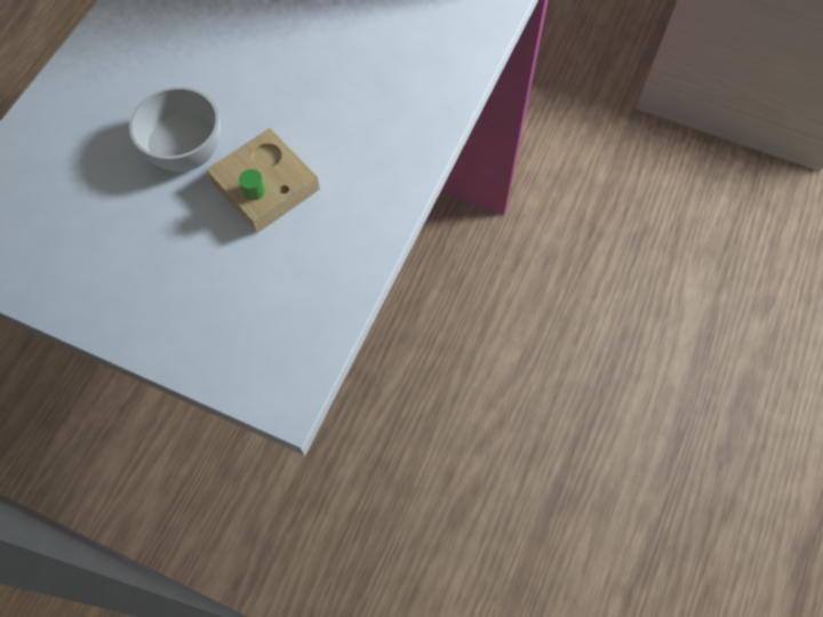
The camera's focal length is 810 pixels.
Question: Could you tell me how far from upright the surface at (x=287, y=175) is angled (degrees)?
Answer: 90°

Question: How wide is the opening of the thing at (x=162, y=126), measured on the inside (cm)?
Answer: 11.3 centimetres

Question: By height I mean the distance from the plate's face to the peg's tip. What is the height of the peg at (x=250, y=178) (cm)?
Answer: 2.9 centimetres

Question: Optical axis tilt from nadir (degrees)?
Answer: 25°

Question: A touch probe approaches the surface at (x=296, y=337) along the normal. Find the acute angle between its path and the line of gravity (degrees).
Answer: 0°

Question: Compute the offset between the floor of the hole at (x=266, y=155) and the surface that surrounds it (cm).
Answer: 0.8 centimetres

